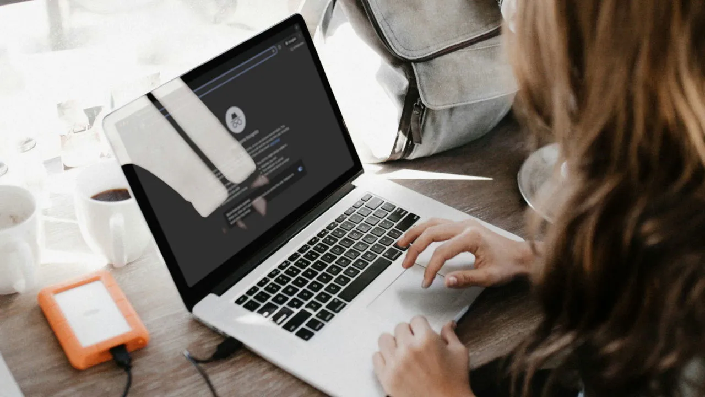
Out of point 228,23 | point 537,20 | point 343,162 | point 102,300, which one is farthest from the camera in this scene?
point 228,23

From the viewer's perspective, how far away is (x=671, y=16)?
0.50m

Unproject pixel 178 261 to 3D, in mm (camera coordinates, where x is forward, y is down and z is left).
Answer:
(730, 73, 200)

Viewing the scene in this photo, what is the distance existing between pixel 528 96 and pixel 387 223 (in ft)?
0.97

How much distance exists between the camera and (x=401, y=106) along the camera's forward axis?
0.98 m

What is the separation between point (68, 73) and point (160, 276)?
1.23ft

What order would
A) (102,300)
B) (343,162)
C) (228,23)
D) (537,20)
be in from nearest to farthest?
(537,20), (102,300), (343,162), (228,23)

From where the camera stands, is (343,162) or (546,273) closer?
(546,273)

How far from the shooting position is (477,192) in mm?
979

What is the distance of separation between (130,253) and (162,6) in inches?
16.6

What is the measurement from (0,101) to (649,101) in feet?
2.80

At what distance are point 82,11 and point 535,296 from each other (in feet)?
2.43

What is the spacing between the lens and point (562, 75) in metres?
0.59

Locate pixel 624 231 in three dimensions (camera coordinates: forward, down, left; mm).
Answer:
(585, 31, -251)

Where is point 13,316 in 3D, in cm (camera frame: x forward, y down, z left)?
(75, 14, 40)

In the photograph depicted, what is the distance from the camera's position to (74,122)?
0.99m

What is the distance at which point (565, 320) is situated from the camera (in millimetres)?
657

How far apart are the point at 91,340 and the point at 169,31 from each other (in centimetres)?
55

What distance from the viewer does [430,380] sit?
0.68 metres

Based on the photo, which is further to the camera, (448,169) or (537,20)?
(448,169)

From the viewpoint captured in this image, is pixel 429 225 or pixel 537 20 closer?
pixel 537 20

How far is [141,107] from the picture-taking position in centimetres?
72

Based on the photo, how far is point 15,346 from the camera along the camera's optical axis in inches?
27.9
